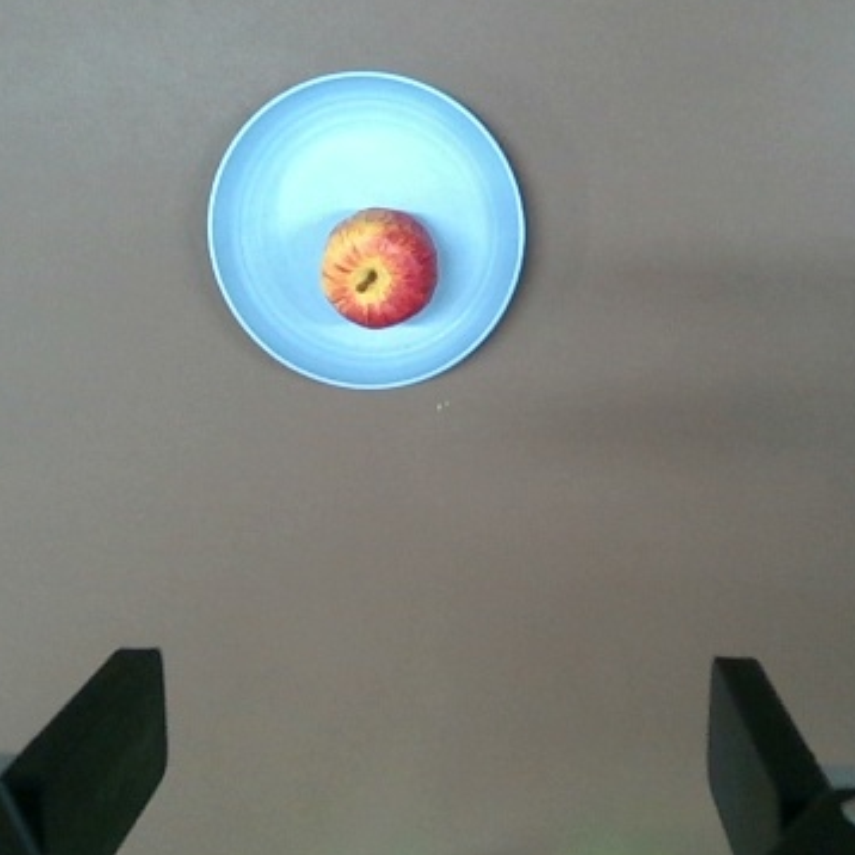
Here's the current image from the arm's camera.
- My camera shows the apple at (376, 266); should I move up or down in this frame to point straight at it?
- up
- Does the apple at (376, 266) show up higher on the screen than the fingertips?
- yes
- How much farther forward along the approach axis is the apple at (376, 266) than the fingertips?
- approx. 39.2 cm
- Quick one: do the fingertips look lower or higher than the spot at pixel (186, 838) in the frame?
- higher
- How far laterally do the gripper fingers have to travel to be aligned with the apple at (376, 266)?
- 6.2 cm to the left
